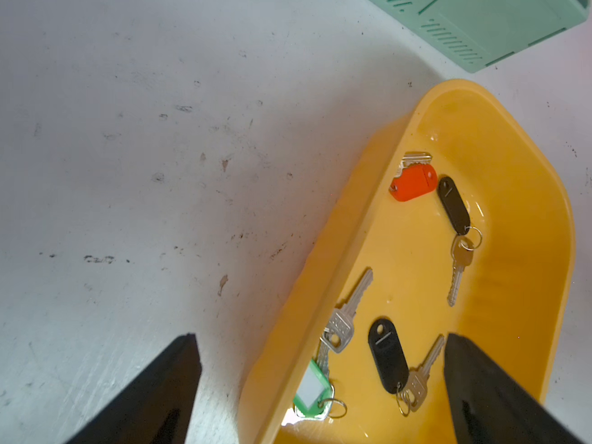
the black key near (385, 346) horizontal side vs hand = Right
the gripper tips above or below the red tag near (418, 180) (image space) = Below
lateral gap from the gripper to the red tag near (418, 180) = Right by 7.6 cm
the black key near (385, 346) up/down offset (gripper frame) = Down by 9.8 cm
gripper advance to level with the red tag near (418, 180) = 14.4 cm
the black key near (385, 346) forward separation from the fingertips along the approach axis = 7.5 cm
